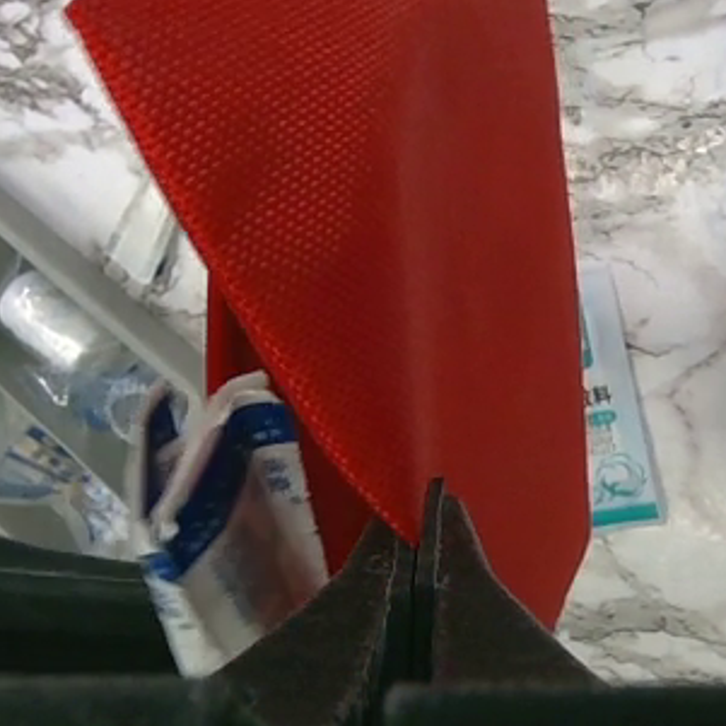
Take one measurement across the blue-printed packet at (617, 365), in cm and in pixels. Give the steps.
Actual span ≈ 9.4 cm
Edges: (611, 274), (629, 524)
Apparent span = √((629 - 611)² + (524 - 274)²) = 251 px
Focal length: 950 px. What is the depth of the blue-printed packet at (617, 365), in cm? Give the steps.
Depth = focal length · actual span / apparent span = 950 · 9.4 / 251 = 35.6 cm
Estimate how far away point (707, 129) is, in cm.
32.8
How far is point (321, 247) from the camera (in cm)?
10.9
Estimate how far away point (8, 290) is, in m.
0.445
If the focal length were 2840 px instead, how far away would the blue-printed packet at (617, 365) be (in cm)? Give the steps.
Depth = focal length · actual span / apparent span = 2840 · 9.4 / 251 = 106.4 cm
